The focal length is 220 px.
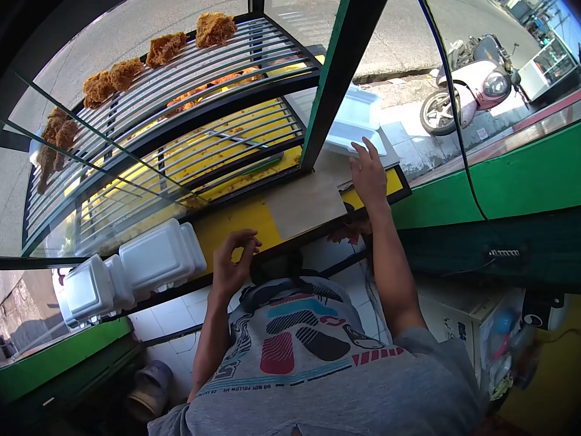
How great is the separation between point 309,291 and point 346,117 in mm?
474

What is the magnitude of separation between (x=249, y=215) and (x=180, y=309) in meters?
1.08

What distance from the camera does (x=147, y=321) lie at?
1190 millimetres

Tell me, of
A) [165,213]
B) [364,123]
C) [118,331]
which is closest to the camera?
[165,213]

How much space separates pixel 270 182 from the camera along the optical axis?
54.2cm

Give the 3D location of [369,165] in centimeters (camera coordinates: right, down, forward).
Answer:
(15.6, -10.4, 41.6)

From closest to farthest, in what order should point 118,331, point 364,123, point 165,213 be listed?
point 165,213 → point 364,123 → point 118,331

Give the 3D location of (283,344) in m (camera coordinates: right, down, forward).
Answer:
(-0.010, 0.165, 0.259)

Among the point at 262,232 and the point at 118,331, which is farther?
the point at 118,331

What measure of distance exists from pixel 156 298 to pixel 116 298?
120mm

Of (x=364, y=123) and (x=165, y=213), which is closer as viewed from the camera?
(x=165, y=213)

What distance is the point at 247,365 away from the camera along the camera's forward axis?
0.22 m

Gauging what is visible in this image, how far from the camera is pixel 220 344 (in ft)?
1.15

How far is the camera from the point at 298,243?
1.864 ft

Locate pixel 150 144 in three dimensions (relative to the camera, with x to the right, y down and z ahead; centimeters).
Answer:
(-16.8, -8.8, 22.0)

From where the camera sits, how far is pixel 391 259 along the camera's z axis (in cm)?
38.1

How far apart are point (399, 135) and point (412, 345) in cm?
173.2

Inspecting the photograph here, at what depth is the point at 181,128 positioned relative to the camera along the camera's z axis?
0.23 metres

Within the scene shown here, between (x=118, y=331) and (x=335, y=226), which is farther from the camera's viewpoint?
(x=118, y=331)

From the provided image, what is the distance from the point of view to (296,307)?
1.160ft

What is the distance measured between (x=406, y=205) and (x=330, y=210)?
0.42 m

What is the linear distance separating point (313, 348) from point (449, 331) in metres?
0.80

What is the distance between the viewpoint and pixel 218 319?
364 mm
